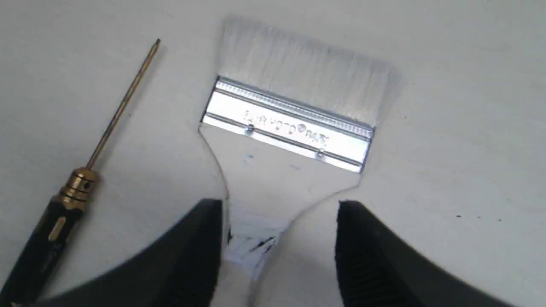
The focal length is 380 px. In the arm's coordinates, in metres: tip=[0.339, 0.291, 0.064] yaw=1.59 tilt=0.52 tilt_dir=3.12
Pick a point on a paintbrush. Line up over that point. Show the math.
Paintbrush: pixel (287, 127)
Where the gripper would land: (272, 215)
Error right in the picture ≈ 0.007 m
Error up in the picture ≈ 0.051 m
Picture right, in the arm's axes = (cos(yaw), sin(yaw)) = (cos(1.59), sin(1.59)) = (-0.019, 1.000)
Picture up, in the arm's axes = (-sin(yaw), cos(yaw)) = (-1.000, -0.019)
Move = error right × picture right + error up × picture up = 0.007 × (-0.019, 1.000) + 0.051 × (-1.000, -0.019) = (-0.051, 0.006) m
New position = tip + move = (0.339, 0.291) + (-0.051, 0.006) = (0.288, 0.297) m
Distance to move = √((-0.051)² + 0.006²) = 0.051 m
Lined up to begin with (within 0.02 m)? 0.051 ≥ 0.02, so no
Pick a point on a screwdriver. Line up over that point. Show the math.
Screwdriver: pixel (44, 247)
Where the gripper would land: (272, 215)
Error right in the picture ≈ -0.116 m
Error up in the picture ≈ -0.018 m
Picture right, in the arm's axes = (cos(yaw), sin(yaw)) = (cos(1.59), sin(1.59)) = (-0.019, 1.000)
Picture up, in the arm's axes = (-sin(yaw), cos(yaw)) = (-1.000, -0.019)
Move = error right × picture right + error up × picture up = -0.116 × (-0.019, 1.000) + (-0.018) × (-1.000, -0.019) = (0.020, -0.116) m
New position = tip + move = (0.339, 0.291) + (0.020, -0.116) = (0.359, 0.175) m
Distance to move = √(0.020² + (-0.116)²) = 0.118 m
Lined up to begin with (within 0.02 m)? 0.118 ≥ 0.02, so no
